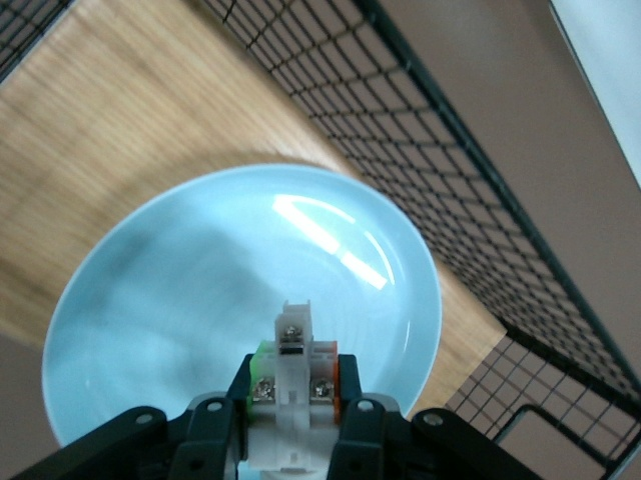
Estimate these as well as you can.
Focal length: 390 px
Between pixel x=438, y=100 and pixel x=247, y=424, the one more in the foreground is pixel x=438, y=100.
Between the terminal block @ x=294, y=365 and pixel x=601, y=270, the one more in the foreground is the terminal block @ x=294, y=365.
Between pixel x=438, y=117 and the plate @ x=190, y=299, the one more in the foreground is pixel x=438, y=117.
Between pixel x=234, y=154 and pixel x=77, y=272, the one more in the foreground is pixel x=77, y=272.
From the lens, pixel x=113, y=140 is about 0.152 meters away.
